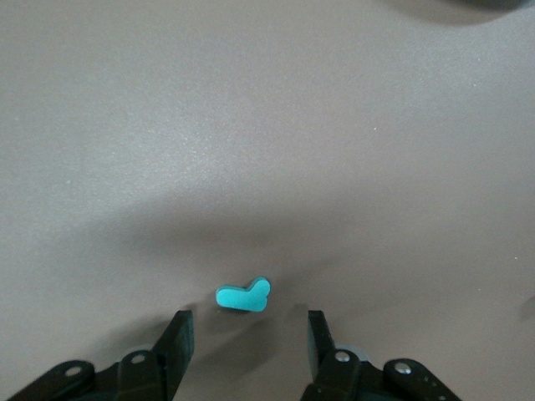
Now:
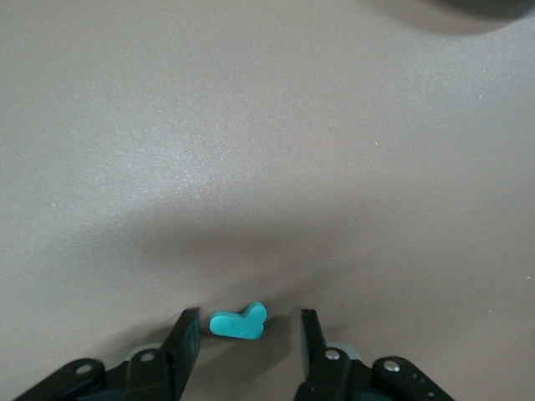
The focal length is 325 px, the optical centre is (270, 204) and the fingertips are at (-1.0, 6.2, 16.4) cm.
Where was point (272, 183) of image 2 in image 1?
[276, 165]
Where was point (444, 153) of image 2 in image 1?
[439, 138]
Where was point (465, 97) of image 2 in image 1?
[460, 85]
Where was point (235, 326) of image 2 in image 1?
[240, 298]
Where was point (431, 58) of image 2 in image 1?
[429, 47]
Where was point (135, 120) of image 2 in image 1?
[145, 103]
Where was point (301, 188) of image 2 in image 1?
[303, 170]
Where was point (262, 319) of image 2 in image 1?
[265, 293]
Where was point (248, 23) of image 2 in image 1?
[254, 10]
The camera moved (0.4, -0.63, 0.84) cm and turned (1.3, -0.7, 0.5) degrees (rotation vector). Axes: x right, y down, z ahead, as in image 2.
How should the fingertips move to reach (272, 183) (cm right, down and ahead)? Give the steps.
Match in image 1: (276, 165)
Lens distortion: small, but the shift is too small to rely on once the turn is undone
Depth by eye ≈ 16.2 cm
Right of the camera = (x - centre x) · depth / focal length = (272 - 270) · 16.2 / 325 = 0.1 cm
Down from the camera = (y - centre y) · depth / focal length = (183 - 204) · 16.2 / 325 = -1.0 cm
From the fingertips = (right, down, depth) - fingertips = (0.1, -1.0, 16.2) - (-1.0, 6.2, 16.4) = (1.1, -7.2, -0.2) cm
Between the fingers? no
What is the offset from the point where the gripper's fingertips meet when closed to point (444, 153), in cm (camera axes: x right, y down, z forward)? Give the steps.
Match in image 1: (439, 138)
Lens distortion: small
Corrected for the turn = (439, 138) rotated by (-1.3, 0.7, -0.5) degrees = (443, 144)
Parallax in y = 144 - 153 = -9 px, too small to triangulate
Depth by eye ≈ 18.0 cm
Right of the camera = (x - centre x) · depth / focal length = (444 - 270) · 18.0 / 325 = 9.6 cm
Down from the camera = (y - centre y) · depth / focal length = (153 - 204) · 18.0 / 325 = -2.8 cm
From the fingertips = (right, down, depth) - fingertips = (9.6, -2.8, 18.0) - (-1.0, 6.2, 16.4) = (10.6, -9.0, 1.6) cm
Between the fingers? no
